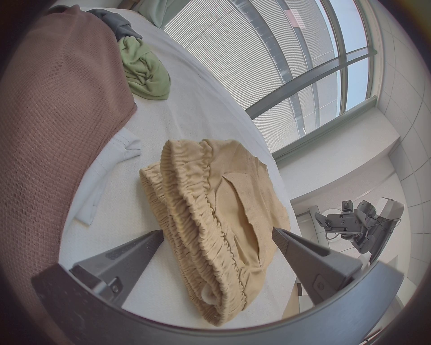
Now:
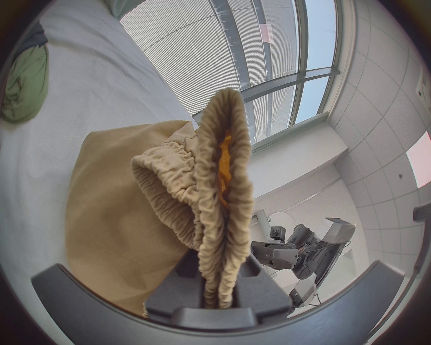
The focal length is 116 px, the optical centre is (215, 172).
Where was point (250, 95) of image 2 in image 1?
[296, 86]
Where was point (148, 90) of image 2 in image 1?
[217, 90]
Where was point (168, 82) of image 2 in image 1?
[220, 82]
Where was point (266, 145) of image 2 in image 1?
[319, 136]
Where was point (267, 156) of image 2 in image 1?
[321, 148]
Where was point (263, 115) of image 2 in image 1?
[313, 104]
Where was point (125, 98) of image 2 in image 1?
[211, 97]
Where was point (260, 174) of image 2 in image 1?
[314, 167]
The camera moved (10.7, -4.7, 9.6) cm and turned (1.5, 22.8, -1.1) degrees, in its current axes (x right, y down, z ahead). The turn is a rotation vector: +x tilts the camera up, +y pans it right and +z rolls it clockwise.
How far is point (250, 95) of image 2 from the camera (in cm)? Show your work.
Same point in image 1: (296, 86)
Lens distortion: too large to triangulate
Depth by eye ≈ 119.4 cm
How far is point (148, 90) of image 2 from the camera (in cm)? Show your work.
Same point in image 1: (217, 90)
Lens distortion: too large to triangulate
Depth by eye ≈ 41.1 cm
